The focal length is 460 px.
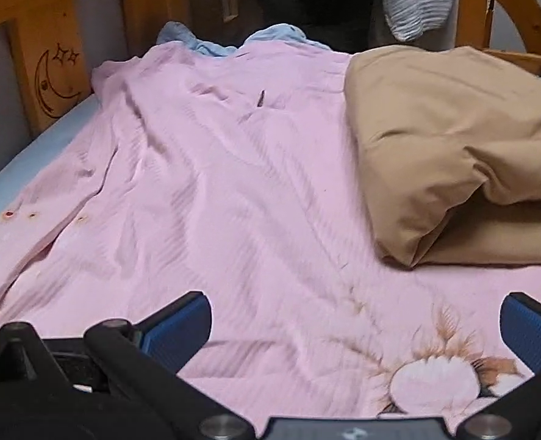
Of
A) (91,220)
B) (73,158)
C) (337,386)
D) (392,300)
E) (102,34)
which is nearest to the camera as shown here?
(337,386)

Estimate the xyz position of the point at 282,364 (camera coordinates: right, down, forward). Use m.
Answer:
(0.005, 0.089, 0.272)

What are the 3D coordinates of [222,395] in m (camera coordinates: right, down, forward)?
(-0.031, 0.103, 0.256)

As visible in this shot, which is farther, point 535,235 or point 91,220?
point 91,220

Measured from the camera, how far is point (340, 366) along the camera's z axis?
268 mm

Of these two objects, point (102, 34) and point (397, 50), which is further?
point (102, 34)

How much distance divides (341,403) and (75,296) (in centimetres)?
17.9

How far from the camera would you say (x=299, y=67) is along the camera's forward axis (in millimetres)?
580

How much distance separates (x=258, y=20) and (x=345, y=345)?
916 mm

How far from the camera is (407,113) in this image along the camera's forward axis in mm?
378

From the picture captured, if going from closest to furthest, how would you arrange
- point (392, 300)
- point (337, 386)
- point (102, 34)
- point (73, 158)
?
1. point (337, 386)
2. point (392, 300)
3. point (73, 158)
4. point (102, 34)

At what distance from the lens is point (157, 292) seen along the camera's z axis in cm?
30.8

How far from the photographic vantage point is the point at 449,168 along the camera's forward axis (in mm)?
301

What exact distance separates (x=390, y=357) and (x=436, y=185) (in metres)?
0.12

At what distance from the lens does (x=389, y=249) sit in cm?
32.9

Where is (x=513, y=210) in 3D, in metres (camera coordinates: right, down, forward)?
(0.192, -0.006, 0.326)

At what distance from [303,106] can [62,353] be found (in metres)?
0.47

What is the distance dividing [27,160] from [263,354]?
1.166ft

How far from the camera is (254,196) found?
393 mm

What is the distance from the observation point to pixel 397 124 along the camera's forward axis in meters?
0.37

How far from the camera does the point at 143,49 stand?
0.70 meters

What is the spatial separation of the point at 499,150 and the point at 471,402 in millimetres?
181

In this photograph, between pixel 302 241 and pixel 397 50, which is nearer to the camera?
pixel 302 241
